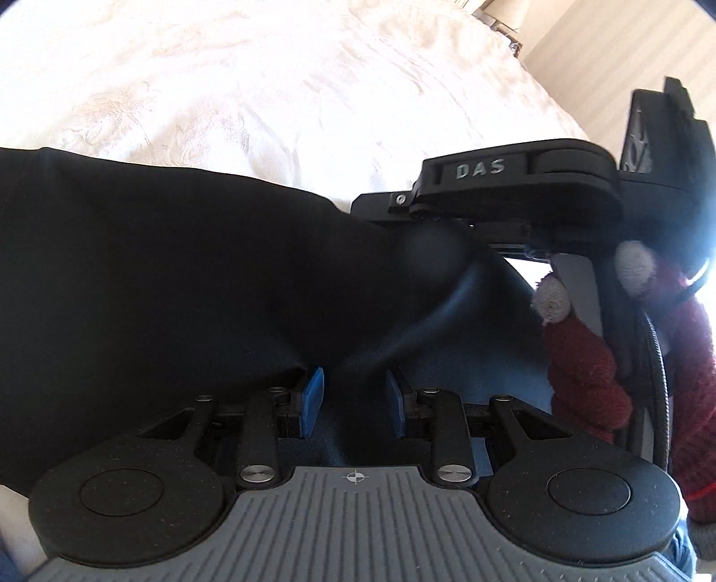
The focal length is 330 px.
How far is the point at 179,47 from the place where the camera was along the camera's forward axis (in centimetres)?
19.3

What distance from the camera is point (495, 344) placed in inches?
6.52

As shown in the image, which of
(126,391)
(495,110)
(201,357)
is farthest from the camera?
(495,110)

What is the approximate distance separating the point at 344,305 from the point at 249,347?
0.047 m

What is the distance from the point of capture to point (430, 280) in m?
0.164

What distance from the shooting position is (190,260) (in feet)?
0.422

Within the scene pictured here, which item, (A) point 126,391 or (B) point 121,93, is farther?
(B) point 121,93

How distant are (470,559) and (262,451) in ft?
0.165

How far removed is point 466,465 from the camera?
0.063m

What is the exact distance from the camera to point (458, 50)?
56.0 centimetres

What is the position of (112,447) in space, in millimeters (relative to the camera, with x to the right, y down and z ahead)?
(-58, 35, 58)

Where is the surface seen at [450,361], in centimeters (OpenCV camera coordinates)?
(4.8, 3.0, 15.8)

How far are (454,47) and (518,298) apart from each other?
2.241ft

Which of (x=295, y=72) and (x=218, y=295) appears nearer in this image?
(x=218, y=295)

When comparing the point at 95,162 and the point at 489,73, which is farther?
the point at 489,73

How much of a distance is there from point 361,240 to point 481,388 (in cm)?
9.7

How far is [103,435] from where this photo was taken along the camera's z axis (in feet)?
0.301

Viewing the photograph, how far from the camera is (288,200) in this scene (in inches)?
5.97

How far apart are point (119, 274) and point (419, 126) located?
0.906 feet

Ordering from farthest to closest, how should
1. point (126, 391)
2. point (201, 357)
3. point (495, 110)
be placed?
point (495, 110) > point (201, 357) > point (126, 391)

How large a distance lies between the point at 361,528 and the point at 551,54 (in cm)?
251.6

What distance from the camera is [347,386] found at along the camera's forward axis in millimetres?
143

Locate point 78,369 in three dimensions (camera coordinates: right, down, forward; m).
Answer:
(-0.108, 0.027, 0.095)
